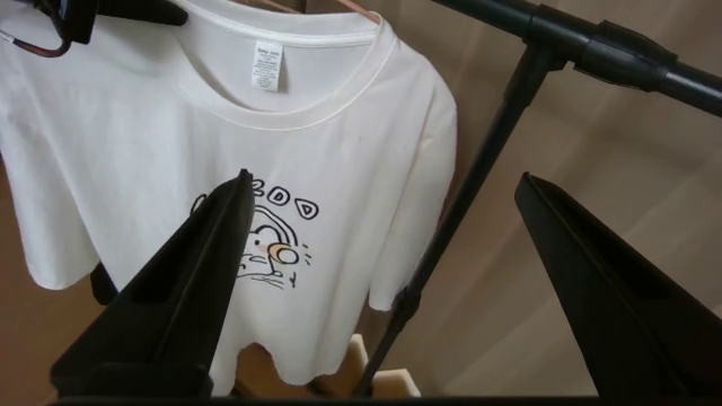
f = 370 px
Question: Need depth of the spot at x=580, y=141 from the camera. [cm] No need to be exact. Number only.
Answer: 52

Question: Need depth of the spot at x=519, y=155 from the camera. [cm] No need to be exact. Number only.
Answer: 58

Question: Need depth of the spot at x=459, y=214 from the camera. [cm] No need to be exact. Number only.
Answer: 37

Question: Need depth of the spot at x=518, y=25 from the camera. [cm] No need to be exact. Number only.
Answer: 26

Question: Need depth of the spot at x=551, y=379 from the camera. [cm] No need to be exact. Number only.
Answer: 77

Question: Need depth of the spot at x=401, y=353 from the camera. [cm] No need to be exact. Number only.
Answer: 114

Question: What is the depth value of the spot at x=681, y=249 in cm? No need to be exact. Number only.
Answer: 50

